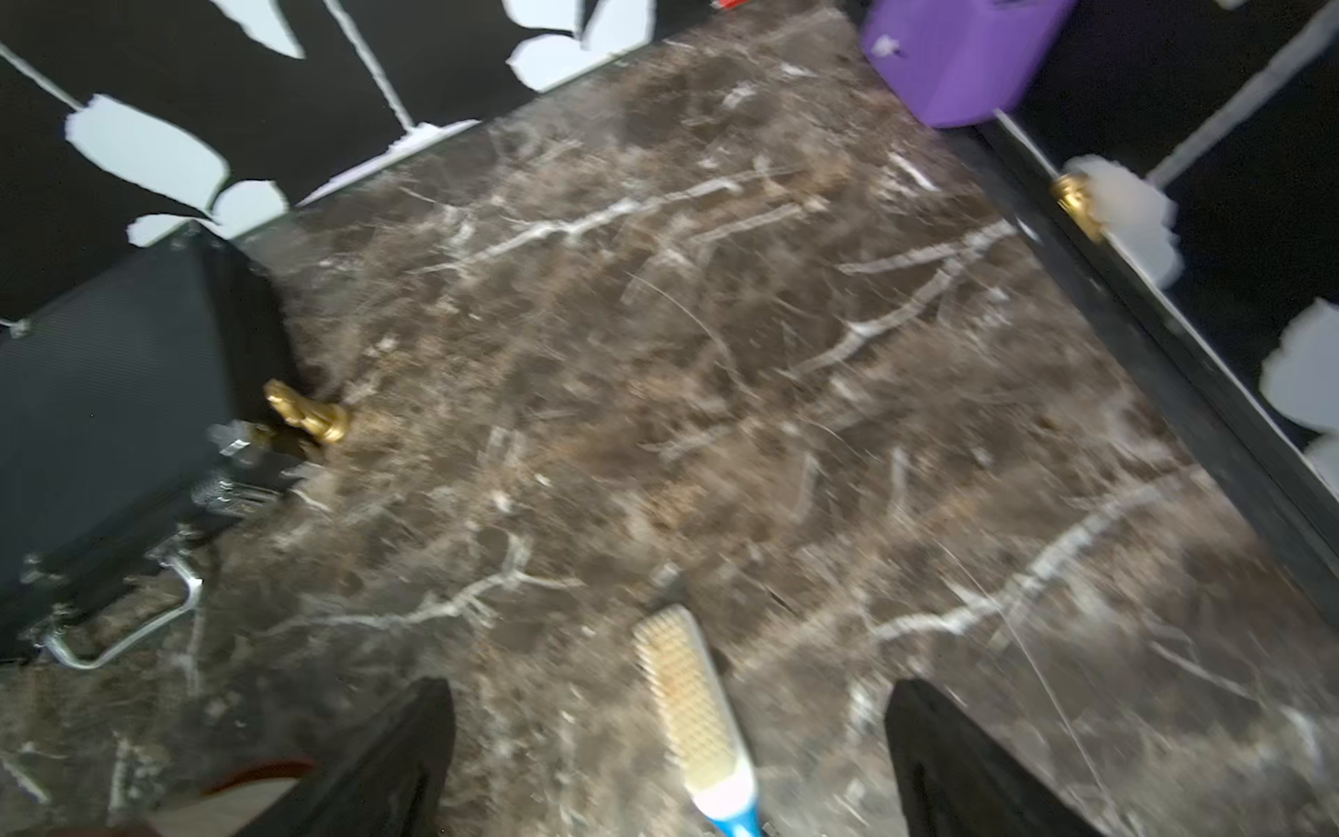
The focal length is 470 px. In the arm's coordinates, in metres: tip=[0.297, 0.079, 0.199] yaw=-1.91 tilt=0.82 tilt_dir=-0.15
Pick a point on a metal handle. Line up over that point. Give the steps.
Metal handle: at (178, 562)
Where the gripper would land: (729, 639)
Error right in the image ≈ -0.370 m
Error up in the image ≈ 0.041 m
Image right, in the arm's axes = (cos(yaw), sin(yaw)) = (cos(-1.91), sin(-1.91)) = (-0.333, -0.943)
Image up, in the arm's axes = (-sin(yaw), cos(yaw)) = (0.943, -0.333)
Move = error right × image right + error up × image up = -0.370 × (-0.333, -0.943) + 0.041 × (0.943, -0.333) = (0.162, 0.335) m
Target = tip + move = (0.297, 0.079) + (0.162, 0.335) = (0.459, 0.414) m
Distance to move = √(0.162² + 0.335²) = 0.372 m
Lined up before moving (within 0.02 m)? 0.372 ≥ 0.02, so no
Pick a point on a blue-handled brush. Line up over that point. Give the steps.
Blue-handled brush: at (704, 736)
Where the gripper would land: (729, 639)
Error right in the image ≈ -0.014 m
Error up in the image ≈ -0.043 m
Image right, in the arm's axes = (cos(yaw), sin(yaw)) = (cos(-1.91), sin(-1.91)) = (-0.333, -0.943)
Image up, in the arm's axes = (-sin(yaw), cos(yaw)) = (0.943, -0.333)
Move = error right × image right + error up × image up = -0.014 × (-0.333, -0.943) + (-0.043) × (0.943, -0.333) = (-0.036, 0.028) m
Target = tip + move = (0.297, 0.079) + (-0.036, 0.028) = (0.261, 0.107) m
Distance to move = √((-0.036)² + 0.028²) = 0.046 m
Lined up before moving (within 0.02 m)? 0.046 ≥ 0.02, so no
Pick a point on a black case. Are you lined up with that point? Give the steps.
Black case: at (146, 446)
Where the gripper would land: (729, 639)
Error right in the image ≈ -0.363 m
Error up in the image ≈ 0.105 m
Image right, in the arm's axes = (cos(yaw), sin(yaw)) = (cos(-1.91), sin(-1.91)) = (-0.333, -0.943)
Image up, in the arm's axes = (-sin(yaw), cos(yaw)) = (0.943, -0.333)
Move = error right × image right + error up × image up = -0.363 × (-0.333, -0.943) + 0.105 × (0.943, -0.333) = (0.220, 0.307) m
Target = tip + move = (0.297, 0.079) + (0.220, 0.307) = (0.517, 0.386) m
Distance to move = √(0.220² + 0.307²) = 0.378 m
Lined up (within 0.02 m)? 0.378 ≥ 0.02, so no
